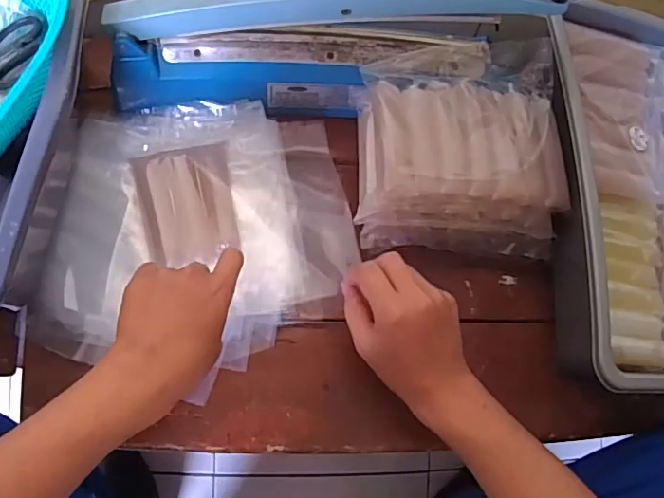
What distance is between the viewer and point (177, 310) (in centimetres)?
38.7

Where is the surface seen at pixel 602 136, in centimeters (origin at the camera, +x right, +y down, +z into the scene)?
(27.3, -11.5, 53.0)

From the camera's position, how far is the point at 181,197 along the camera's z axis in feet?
1.673

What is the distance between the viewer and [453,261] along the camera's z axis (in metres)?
0.558

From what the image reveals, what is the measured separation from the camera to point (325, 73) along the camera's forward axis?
52.5 centimetres

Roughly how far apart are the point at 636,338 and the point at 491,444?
0.703 ft

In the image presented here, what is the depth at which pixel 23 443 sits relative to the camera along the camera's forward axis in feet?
0.991

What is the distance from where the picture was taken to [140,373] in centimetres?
34.8

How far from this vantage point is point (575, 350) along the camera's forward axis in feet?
1.727

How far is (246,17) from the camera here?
1.530 ft

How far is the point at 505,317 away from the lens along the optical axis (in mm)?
551

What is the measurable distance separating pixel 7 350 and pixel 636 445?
2.067 feet

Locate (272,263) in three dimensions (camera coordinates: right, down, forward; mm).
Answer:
(-53, 13, 519)

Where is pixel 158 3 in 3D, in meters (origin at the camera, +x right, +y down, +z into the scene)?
(-0.141, -0.217, 0.457)
